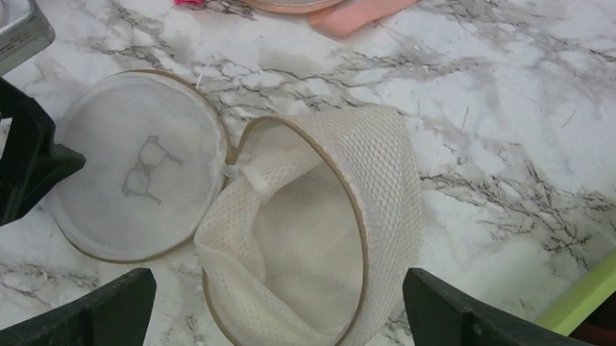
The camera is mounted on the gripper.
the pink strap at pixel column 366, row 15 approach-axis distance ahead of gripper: 27 cm
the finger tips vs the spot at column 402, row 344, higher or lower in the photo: higher
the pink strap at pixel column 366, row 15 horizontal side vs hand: right
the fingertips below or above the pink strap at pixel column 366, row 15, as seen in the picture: below
